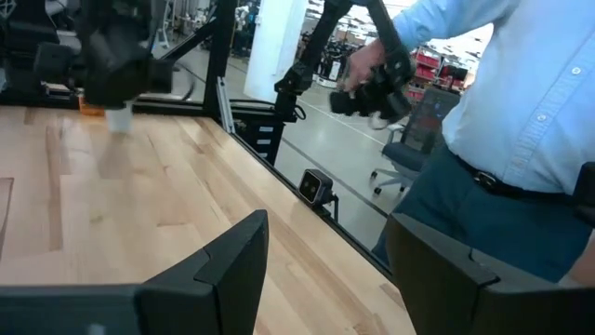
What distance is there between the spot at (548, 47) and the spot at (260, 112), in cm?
69.1

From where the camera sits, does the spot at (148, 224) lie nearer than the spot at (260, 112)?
yes

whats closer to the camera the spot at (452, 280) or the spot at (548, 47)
spot at (452, 280)

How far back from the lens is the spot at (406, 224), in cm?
9.1

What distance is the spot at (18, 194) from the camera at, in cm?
33.9

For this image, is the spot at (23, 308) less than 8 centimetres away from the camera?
yes

